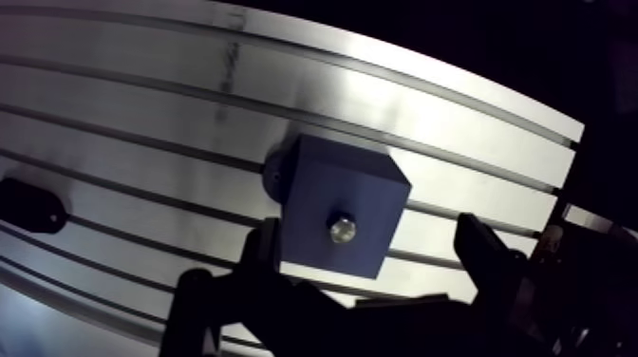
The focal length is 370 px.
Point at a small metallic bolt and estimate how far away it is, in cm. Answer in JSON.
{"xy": [344, 227], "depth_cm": 22.7}
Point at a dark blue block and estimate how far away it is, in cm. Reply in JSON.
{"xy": [348, 181], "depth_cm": 22.6}
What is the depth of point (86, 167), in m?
0.298
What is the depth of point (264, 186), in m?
0.289
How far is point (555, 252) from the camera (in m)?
1.380
